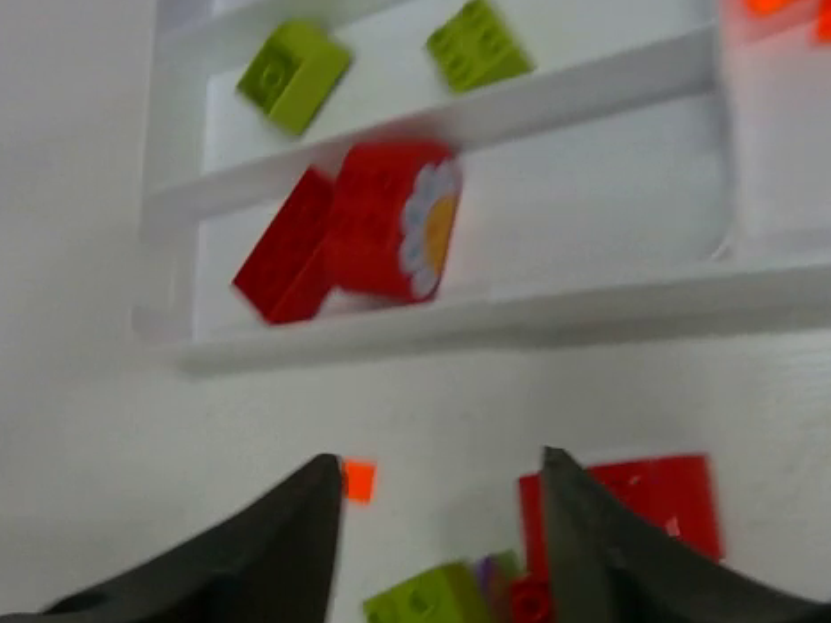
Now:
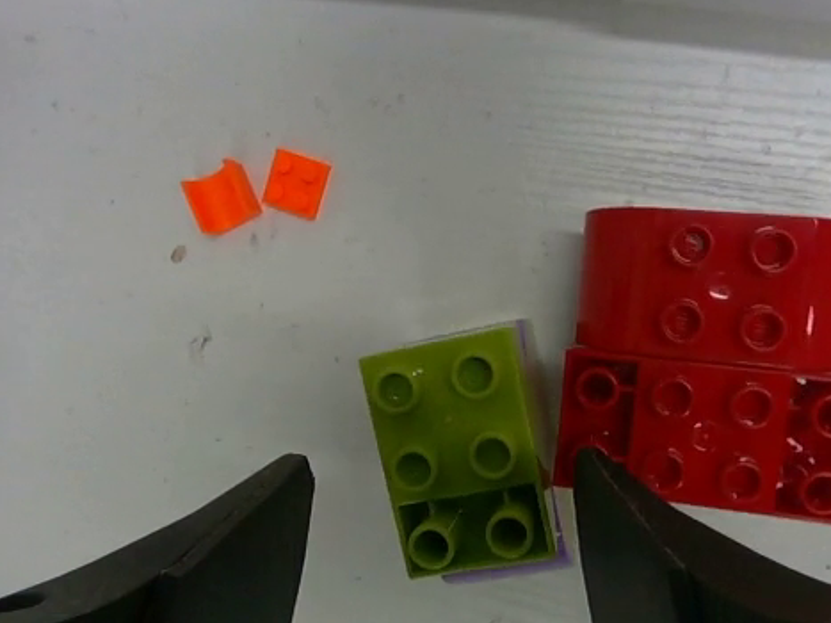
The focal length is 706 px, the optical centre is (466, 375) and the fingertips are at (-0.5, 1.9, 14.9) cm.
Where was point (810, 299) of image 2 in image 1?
[673, 511]
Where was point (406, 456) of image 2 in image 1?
out of view
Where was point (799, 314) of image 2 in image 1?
[665, 523]
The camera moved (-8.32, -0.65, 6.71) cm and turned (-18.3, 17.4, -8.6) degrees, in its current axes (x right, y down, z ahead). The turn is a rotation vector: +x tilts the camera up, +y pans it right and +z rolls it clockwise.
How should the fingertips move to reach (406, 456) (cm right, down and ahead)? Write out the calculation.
Same point in image 1: out of view, so can't triangulate
Estimated depth ≈ 14.3 cm
Right of the camera = (x - centre x) · depth / focal length = (406 - 466) · 14.3 / 706 = -1.2 cm
Down from the camera = (y - centre y) · depth / focal length = (456 - 375) · 14.3 / 706 = 1.6 cm
From the fingertips = (right, down, depth) - fingertips = (-1.2, 1.6, 14.3) - (-0.5, 1.9, 14.9) = (-0.7, -0.3, -0.6) cm
Between the fingers? yes
